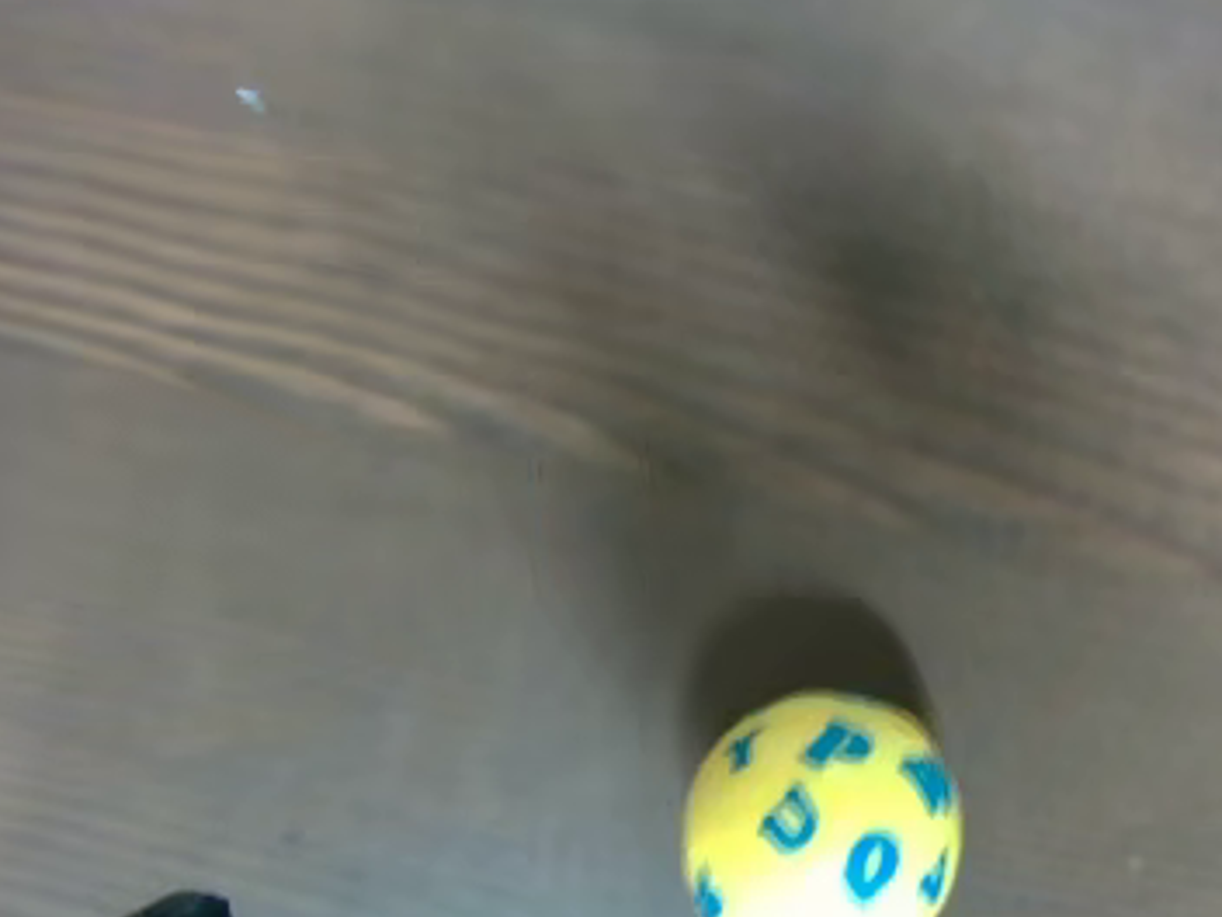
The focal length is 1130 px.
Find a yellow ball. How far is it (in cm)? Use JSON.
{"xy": [824, 797], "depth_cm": 24.0}
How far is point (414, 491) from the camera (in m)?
0.318
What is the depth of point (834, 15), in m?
0.362
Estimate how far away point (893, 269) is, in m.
0.342
